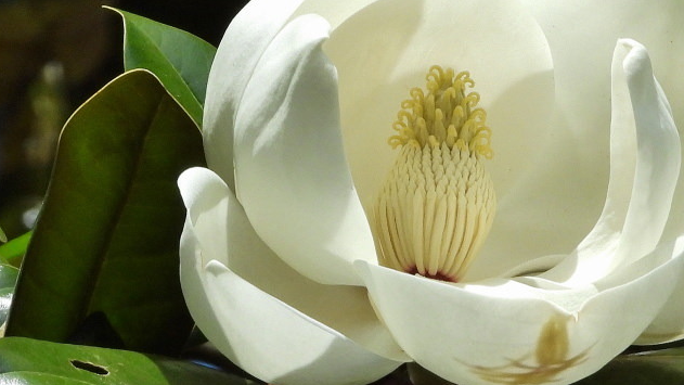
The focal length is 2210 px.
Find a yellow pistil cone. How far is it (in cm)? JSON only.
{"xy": [437, 182], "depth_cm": 63.6}
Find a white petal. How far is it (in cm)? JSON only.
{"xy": [519, 322], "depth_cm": 52.8}
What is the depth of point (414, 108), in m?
0.636
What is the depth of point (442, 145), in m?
0.631
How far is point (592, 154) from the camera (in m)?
0.658
